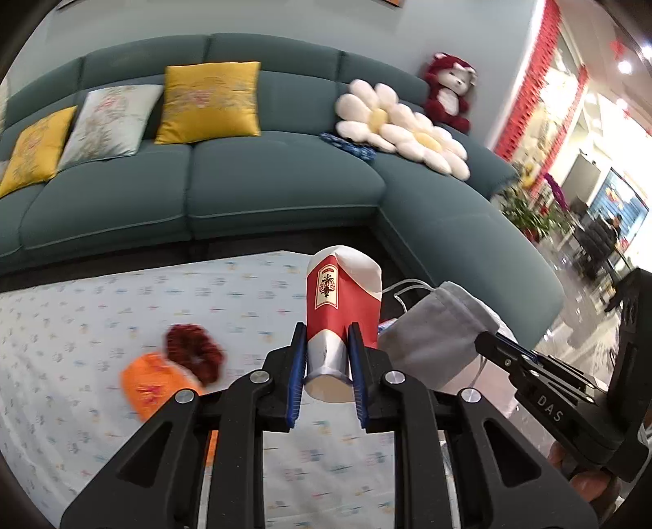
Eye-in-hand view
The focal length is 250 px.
> Where along the depth axis is the dark red scrunchie seen at column 193, row 352, counting from the camera in centimeters?
25.4 centimetres, roughly.
> quick check: the floral tablecloth seen at column 122, row 309 or the spot at pixel column 528, row 282 closer to cam?
That's the floral tablecloth seen at column 122, row 309.
> Report the depth value at the orange bag seen at column 150, row 382. In centimeters, please.
20.0 centimetres from the camera.
> Is the teal sectional sofa seen at column 265, row 187 in excess of 50 centimetres from the lens?
Yep
> Judge whether the spot at pixel column 366, row 158 lies more than 200 centimetres away from the camera.
Nope
